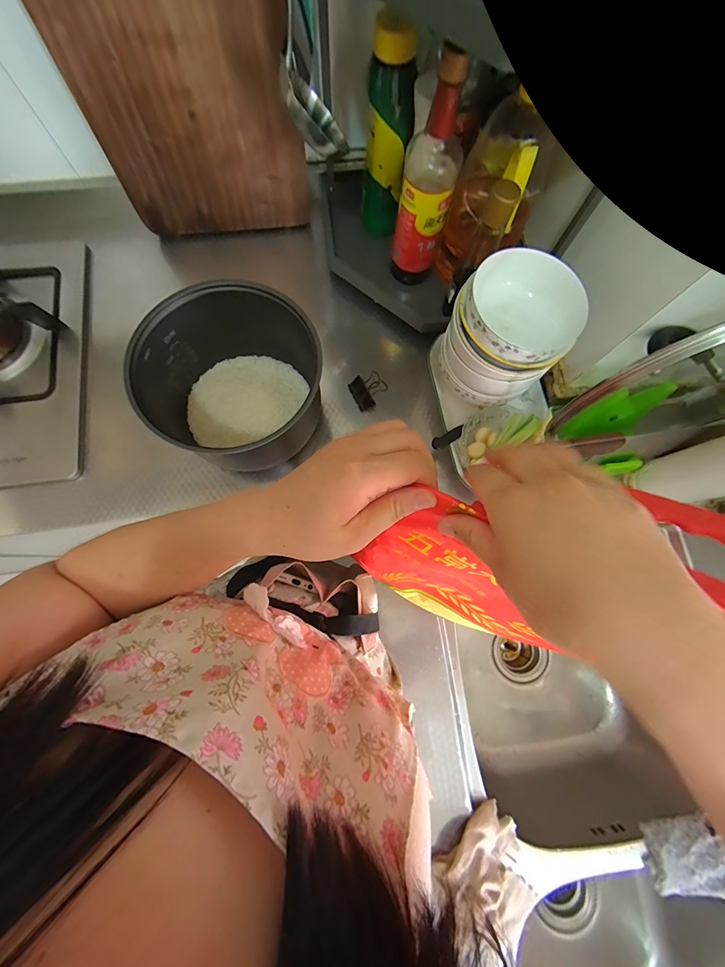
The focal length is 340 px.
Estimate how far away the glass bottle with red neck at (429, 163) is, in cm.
49.0
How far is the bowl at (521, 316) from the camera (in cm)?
42.5
